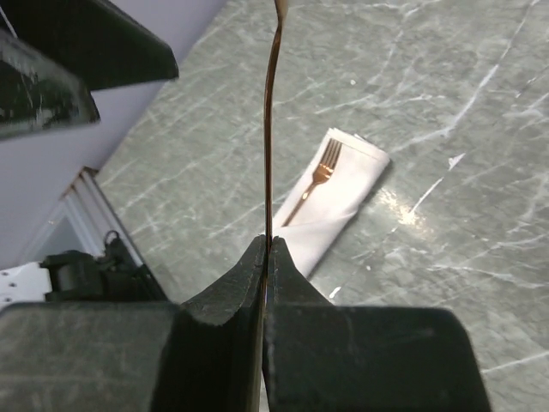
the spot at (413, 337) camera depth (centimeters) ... 3.1
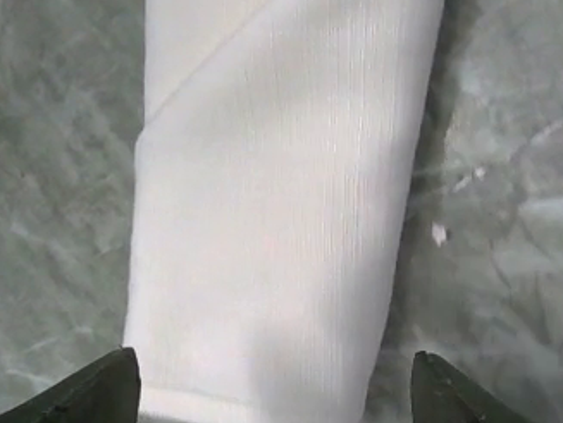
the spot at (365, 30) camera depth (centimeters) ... 17.2
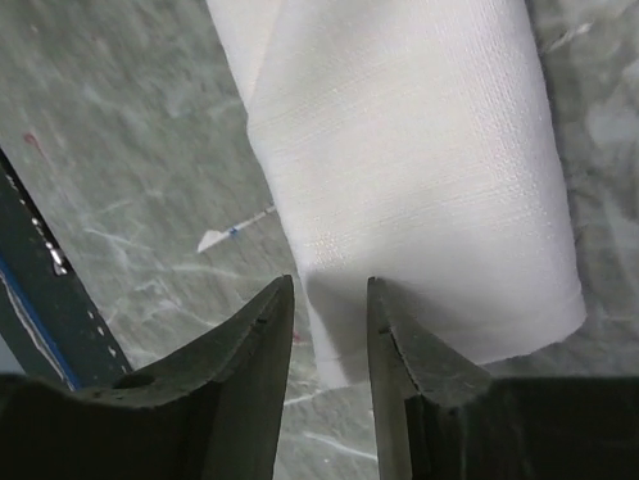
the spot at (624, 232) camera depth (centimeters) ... 13.1
